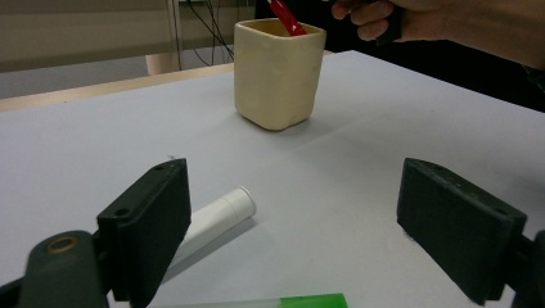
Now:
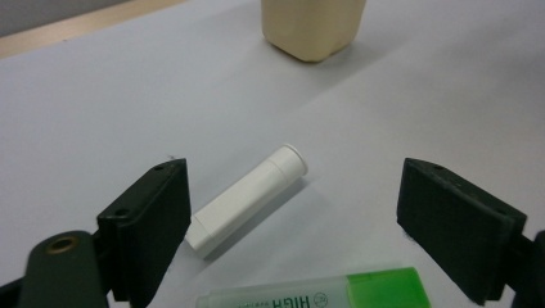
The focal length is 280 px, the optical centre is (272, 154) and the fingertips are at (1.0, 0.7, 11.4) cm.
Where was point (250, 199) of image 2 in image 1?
[200, 228]
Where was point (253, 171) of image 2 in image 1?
[207, 206]
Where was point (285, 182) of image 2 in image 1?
[235, 218]
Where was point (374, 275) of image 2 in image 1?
[305, 298]
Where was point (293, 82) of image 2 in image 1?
[256, 144]
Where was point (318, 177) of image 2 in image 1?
[265, 219]
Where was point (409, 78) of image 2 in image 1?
[354, 147]
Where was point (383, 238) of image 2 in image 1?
[319, 270]
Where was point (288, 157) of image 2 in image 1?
[240, 196]
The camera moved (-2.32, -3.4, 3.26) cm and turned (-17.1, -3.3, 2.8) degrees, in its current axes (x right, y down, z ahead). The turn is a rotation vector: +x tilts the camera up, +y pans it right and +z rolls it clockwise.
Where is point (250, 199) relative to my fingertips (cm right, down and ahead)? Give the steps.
Match in image 1: (200, 228)
Lens distortion: small
Without the rotation = (200, 228) rotated by (17.1, 3.3, -2.8) degrees = (221, 145)
Disparity in y = 145 - 199 = -54 px
Pixels from centre = 145 - 154 = -9 px
Depth = (focal length * move down - pixels from centre * move ahead) / disparity = (280 * (-3.4) - (-9) * 3.26) / (-54) = (-952 - (-29.34)) / (-54) = -922.66 / (-54) = 17.1 cm
Right of the camera = (x - centre x) * depth / focal length = (250 - 272) * 17.1 / 280 = -1.3 cm
Down from the camera = (y - centre y) * depth / focal length = (199 - 154) * 17.1 / 280 = 2.7 cm
From the fingertips = (right, down, depth) - fingertips = (-1.3, 2.7, 17.1) - (1.0, 0.7, 11.4) = (-2.3, 2.0, 5.7) cm
Between the fingers? no
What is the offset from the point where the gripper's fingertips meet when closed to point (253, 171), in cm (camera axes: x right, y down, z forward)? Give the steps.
Match in image 1: (207, 206)
Lens distortion: small
Without the rotation = (207, 206) rotated by (17.1, 3.3, -2.8) degrees = (225, 124)
Disparity in y = 124 - 171 = -47 px
Pixels from centre = 124 - 154 = -30 px
Depth = (focal length * move down - pixels from centre * move ahead) / disparity = (280 * (-3.4) - (-30) * 3.26) / (-47) = (-952 - (-97.8)) / (-47) = -854.2 / (-47) = 18.2 cm
Right of the camera = (x - centre x) * depth / focal length = (253 - 272) * 18.2 / 280 = -1.2 cm
Down from the camera = (y - centre y) * depth / focal length = (171 - 154) * 18.2 / 280 = 1.1 cm
From the fingertips = (right, down, depth) - fingertips = (-1.2, 1.1, 18.2) - (1.0, 0.7, 11.4) = (-2.2, 0.4, 6.8) cm
Between the fingers? no
